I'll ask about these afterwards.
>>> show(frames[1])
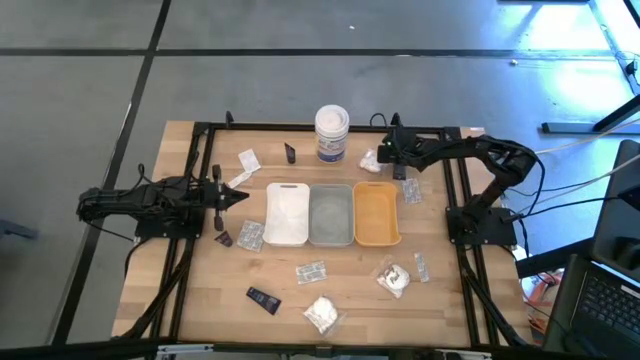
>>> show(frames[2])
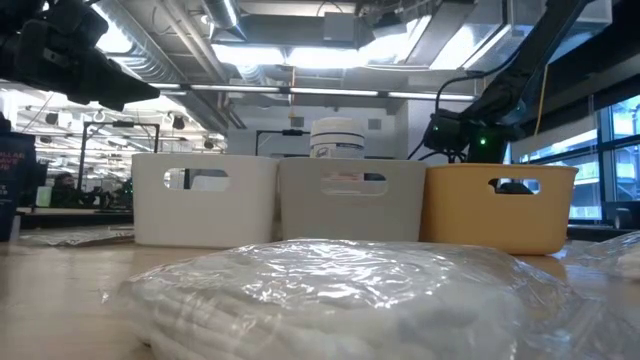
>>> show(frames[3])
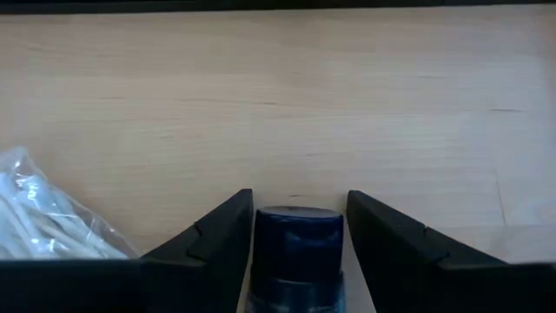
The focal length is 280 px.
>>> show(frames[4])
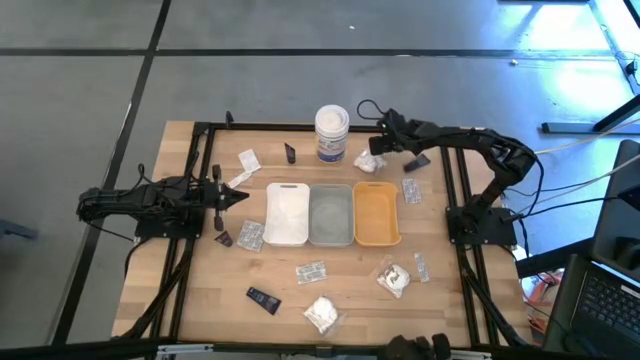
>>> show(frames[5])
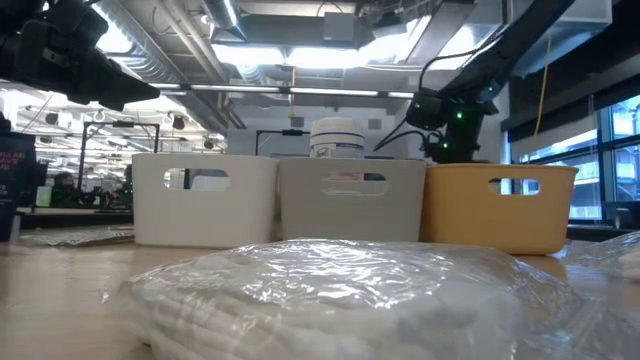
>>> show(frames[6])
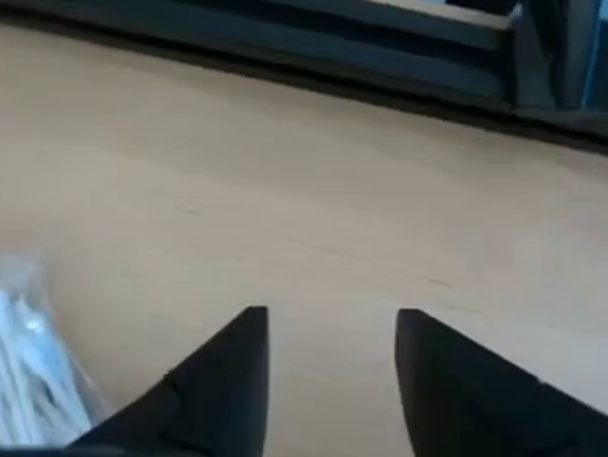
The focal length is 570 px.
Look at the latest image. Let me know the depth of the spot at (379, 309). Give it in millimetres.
around 156 mm
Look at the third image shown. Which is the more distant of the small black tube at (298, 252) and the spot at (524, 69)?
the spot at (524, 69)
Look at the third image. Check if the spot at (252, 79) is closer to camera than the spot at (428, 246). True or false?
false
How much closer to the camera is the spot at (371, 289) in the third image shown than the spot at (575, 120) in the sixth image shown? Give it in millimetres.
69 mm
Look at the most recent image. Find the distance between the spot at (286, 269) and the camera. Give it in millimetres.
around 156 mm
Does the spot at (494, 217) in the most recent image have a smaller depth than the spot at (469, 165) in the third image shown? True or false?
false
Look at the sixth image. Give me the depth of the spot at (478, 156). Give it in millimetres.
around 166 mm
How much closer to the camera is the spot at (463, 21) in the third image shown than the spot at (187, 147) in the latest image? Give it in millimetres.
34 mm
